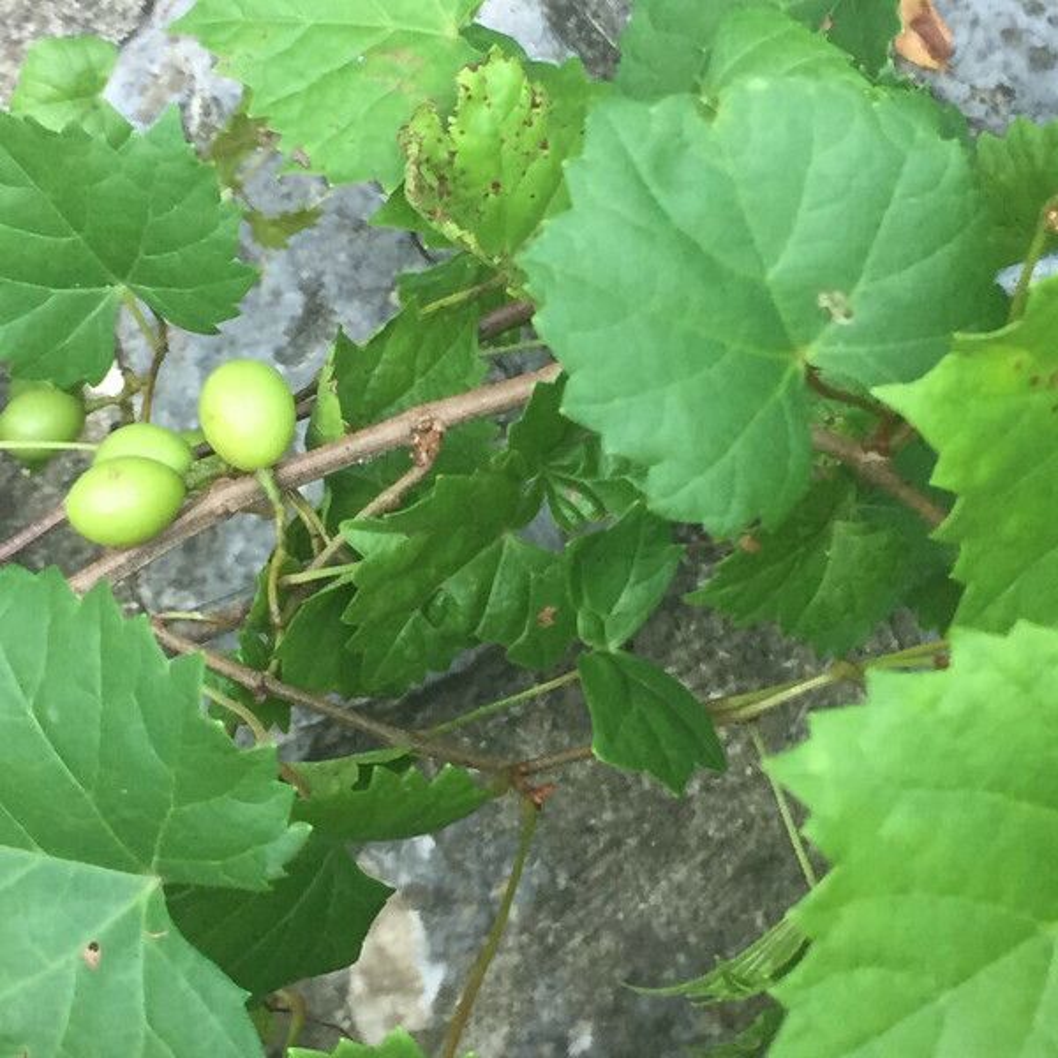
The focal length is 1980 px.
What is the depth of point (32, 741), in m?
0.259
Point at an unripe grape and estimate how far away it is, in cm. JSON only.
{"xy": [124, 501], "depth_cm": 27.2}
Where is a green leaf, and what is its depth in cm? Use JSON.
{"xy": [752, 281], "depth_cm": 25.1}
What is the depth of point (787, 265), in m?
0.251
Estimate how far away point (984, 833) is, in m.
0.211
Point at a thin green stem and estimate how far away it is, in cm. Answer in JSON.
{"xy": [277, 551], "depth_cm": 29.0}
